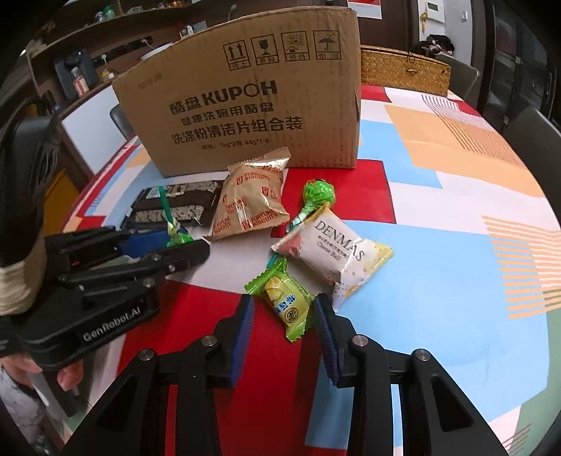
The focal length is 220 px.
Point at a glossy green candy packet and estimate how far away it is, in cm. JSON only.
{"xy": [291, 301], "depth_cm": 11.4}
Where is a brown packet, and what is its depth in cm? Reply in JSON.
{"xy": [250, 205], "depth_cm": 14.6}
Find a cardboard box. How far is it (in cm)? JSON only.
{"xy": [250, 86], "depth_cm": 13.1}
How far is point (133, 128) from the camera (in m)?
0.170
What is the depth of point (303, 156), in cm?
18.5
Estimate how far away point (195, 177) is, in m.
0.222
